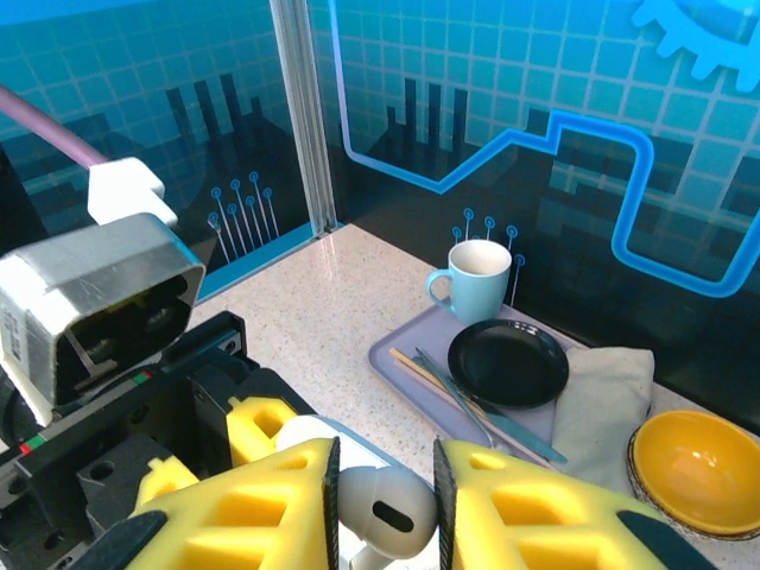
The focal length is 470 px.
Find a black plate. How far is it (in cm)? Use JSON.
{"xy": [505, 362], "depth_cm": 60.1}
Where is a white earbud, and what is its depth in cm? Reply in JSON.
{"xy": [386, 504], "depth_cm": 8.4}
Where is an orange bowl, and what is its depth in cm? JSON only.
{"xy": [695, 462], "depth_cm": 44.9}
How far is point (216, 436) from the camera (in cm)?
16.9
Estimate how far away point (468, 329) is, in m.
0.64
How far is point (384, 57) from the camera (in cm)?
65.8
